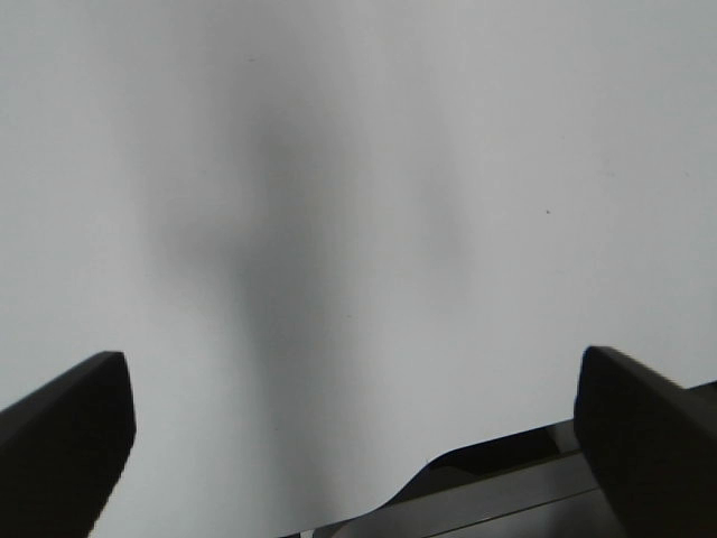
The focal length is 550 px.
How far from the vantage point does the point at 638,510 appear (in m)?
0.100

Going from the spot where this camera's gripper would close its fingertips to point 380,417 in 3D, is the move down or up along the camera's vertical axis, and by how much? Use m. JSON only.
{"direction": "down", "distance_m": 0.061}

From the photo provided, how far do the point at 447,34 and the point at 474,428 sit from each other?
0.699 ft

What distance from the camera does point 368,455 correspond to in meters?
0.298

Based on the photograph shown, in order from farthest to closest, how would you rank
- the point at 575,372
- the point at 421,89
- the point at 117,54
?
the point at 575,372 > the point at 421,89 > the point at 117,54

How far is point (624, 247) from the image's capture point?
319mm

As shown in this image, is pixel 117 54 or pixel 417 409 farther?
pixel 417 409

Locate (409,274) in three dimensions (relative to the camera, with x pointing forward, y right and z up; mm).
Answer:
(295, 28, -16)

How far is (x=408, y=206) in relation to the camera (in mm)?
292

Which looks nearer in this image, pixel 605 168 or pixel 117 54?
pixel 117 54

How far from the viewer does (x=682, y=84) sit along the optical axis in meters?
0.318

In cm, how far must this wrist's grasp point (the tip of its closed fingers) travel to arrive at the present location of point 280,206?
17.0

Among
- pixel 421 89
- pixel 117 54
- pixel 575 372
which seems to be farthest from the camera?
pixel 575 372

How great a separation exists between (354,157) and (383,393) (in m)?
0.127

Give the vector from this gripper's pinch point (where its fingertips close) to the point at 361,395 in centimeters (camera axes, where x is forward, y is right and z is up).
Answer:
(17.4, 0.3, -4.8)

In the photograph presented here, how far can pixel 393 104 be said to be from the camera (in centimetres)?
28.5

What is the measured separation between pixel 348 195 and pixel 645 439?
205mm

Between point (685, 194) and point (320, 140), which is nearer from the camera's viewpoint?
point (320, 140)

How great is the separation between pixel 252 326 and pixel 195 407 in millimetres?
49

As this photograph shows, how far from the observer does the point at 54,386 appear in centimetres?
9.9

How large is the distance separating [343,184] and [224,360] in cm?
10.8

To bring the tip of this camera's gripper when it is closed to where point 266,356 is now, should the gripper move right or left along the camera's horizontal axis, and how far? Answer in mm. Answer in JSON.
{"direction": "left", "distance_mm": 46}

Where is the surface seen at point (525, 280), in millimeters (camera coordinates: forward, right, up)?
(309, 94, -20)

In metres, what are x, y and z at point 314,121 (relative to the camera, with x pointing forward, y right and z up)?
(0.278, -0.021, 0.062)

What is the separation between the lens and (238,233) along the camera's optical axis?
0.276 m

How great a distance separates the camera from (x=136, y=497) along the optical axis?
0.276 metres

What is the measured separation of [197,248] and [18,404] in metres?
0.182
